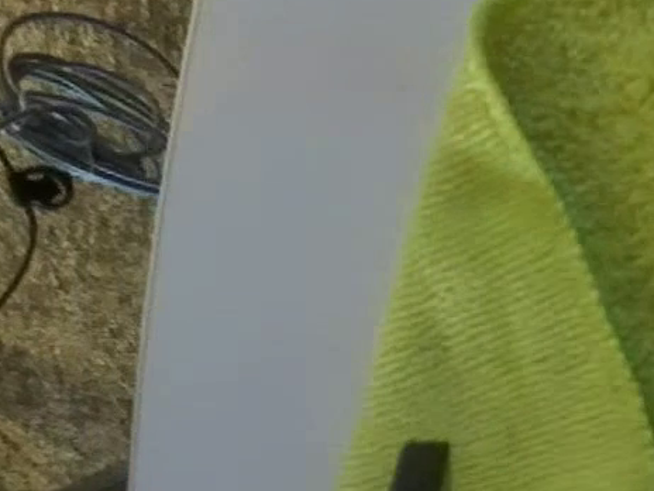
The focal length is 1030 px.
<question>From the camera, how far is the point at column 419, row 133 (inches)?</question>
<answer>7.9 inches</answer>
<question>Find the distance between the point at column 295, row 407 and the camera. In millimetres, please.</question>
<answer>227 millimetres</answer>
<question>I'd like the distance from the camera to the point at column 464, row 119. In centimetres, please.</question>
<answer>19.0 centimetres</answer>
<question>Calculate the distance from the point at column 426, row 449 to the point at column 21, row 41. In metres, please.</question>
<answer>1.209 metres</answer>
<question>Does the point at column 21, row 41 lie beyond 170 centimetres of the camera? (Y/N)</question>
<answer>N</answer>
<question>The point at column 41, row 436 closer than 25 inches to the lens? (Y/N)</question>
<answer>N</answer>
